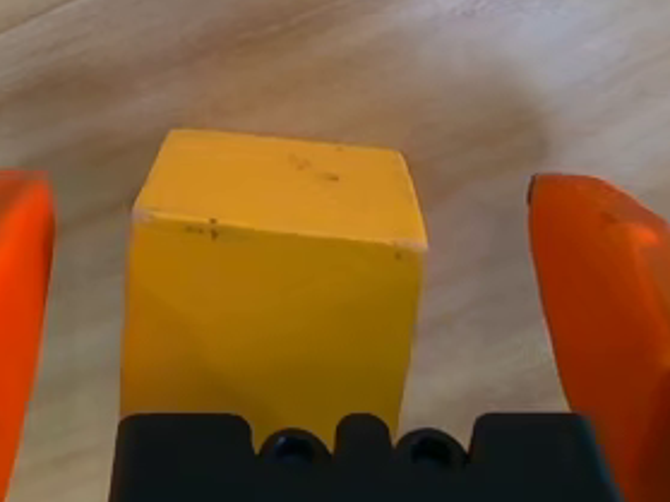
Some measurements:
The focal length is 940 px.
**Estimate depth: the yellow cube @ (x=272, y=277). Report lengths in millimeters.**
129

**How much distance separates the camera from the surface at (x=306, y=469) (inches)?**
3.3

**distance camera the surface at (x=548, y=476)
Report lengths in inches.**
3.3

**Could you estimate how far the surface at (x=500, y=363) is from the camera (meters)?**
0.180

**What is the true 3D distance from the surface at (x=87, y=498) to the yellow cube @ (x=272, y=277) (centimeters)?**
8.6

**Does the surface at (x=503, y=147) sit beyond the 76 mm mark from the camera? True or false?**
True.

